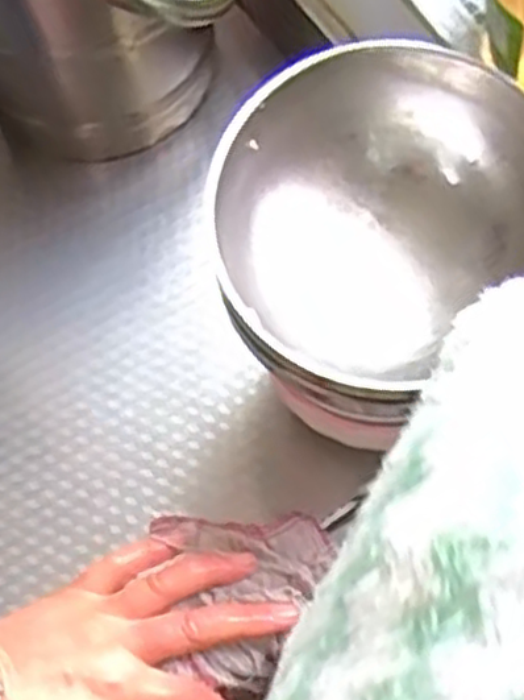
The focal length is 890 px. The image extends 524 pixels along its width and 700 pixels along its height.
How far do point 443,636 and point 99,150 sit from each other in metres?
0.506

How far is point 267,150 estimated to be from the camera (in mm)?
413

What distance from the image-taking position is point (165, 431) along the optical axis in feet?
1.614

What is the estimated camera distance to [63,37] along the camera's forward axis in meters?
0.500

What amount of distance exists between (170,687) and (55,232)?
0.947ft

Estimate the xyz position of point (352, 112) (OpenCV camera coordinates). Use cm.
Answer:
(4.0, -10.1, 41.6)

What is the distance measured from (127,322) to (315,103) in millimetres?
176

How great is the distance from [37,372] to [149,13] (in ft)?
0.641

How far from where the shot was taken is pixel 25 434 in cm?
49.6

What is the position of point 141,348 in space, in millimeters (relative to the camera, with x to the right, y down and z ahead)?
(-68, 2, 514)

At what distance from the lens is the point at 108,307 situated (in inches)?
20.89

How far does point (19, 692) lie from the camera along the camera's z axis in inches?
15.12

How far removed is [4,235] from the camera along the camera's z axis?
56.4 cm

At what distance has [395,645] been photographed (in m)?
0.115

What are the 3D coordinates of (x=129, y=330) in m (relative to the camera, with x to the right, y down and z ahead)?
(-0.075, -0.008, 0.521)

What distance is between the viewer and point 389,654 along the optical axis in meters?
0.115
